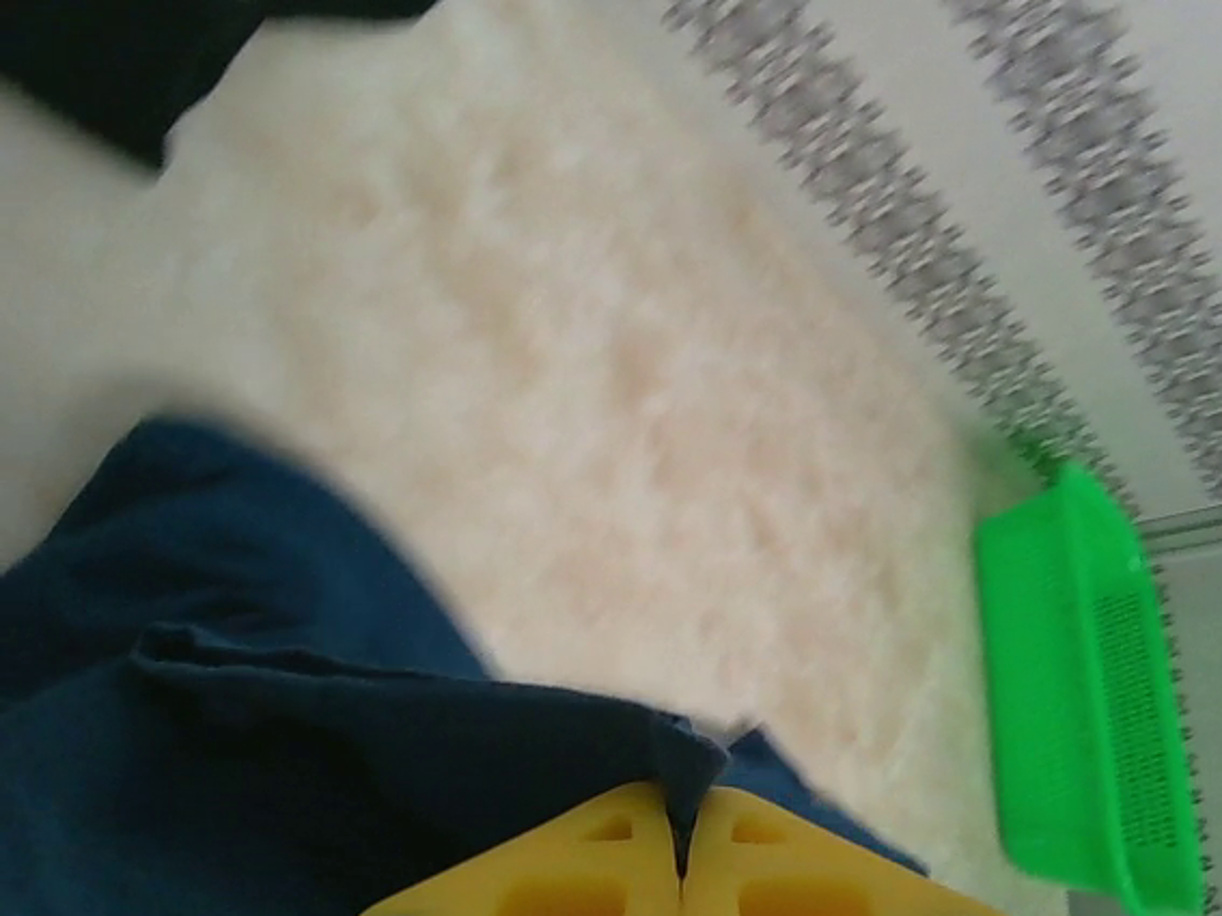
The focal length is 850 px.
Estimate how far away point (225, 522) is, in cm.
24.1
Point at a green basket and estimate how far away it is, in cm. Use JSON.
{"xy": [1093, 787], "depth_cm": 61.2}
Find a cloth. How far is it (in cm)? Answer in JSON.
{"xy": [117, 65], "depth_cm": 25.2}
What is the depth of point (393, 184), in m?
0.355
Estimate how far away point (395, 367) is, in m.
0.335
